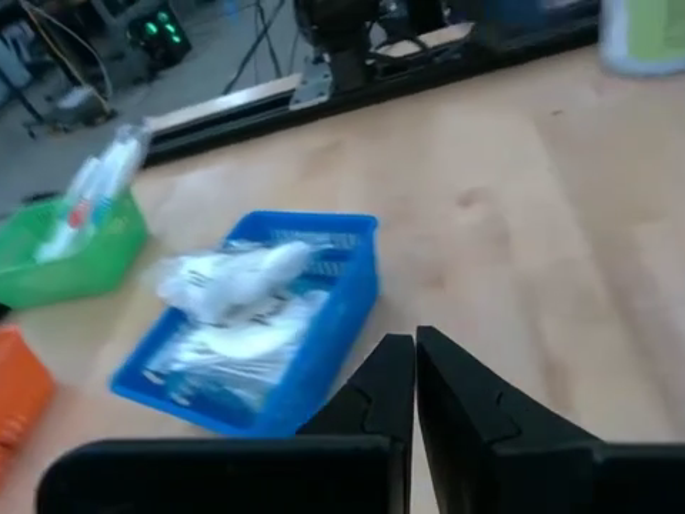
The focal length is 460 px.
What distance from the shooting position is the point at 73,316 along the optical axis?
16.99 inches

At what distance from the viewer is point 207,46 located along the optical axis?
4.558 meters

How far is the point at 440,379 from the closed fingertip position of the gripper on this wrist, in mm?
28

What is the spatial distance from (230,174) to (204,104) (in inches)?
9.24

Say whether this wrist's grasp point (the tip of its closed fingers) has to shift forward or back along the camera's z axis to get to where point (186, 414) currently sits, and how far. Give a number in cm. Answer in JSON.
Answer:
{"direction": "forward", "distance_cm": 12.6}

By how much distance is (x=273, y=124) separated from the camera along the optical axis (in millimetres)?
568

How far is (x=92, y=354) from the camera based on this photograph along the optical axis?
0.382 m

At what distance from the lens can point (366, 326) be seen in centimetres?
30.3

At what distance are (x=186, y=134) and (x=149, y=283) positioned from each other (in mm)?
284

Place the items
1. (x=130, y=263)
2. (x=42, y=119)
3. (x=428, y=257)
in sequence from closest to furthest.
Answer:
(x=428, y=257) < (x=130, y=263) < (x=42, y=119)

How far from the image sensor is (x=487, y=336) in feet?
0.870

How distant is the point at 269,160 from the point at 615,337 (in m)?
0.396

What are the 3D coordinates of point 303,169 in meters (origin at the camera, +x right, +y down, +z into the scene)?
(-0.040, -0.091, 0.483)

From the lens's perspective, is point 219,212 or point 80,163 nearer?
point 219,212

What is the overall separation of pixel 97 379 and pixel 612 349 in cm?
35.3

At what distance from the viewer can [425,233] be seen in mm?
348

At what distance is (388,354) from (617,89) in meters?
0.421

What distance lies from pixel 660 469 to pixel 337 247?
0.273 m

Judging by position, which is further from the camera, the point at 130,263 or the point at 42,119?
the point at 42,119

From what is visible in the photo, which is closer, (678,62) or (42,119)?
(678,62)

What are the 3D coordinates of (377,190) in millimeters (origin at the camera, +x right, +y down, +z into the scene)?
(32, -59, 410)

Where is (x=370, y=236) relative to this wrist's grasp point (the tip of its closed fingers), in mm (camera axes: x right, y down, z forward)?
(1, -33, 170)

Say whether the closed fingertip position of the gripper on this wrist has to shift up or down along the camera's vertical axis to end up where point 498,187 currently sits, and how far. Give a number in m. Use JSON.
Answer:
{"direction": "up", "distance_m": 0.074}

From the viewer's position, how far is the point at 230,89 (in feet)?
11.223

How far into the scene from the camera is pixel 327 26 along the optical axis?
50.3 cm

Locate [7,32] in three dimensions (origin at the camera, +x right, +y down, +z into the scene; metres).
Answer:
(-2.903, -1.955, 4.169)

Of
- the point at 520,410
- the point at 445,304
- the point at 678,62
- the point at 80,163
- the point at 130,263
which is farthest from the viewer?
the point at 80,163
